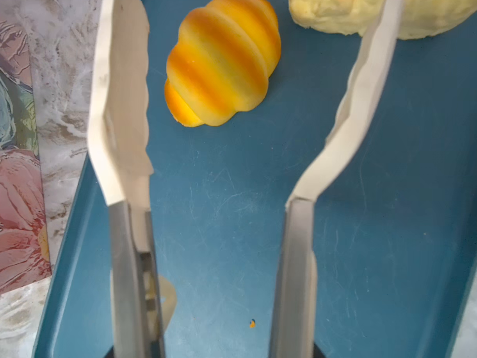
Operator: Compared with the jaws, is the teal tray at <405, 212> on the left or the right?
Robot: right
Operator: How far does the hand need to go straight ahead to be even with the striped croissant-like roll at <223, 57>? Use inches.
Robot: 4.2
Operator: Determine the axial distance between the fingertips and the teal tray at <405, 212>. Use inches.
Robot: 3.3
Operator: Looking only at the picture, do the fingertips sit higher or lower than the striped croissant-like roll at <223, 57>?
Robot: lower
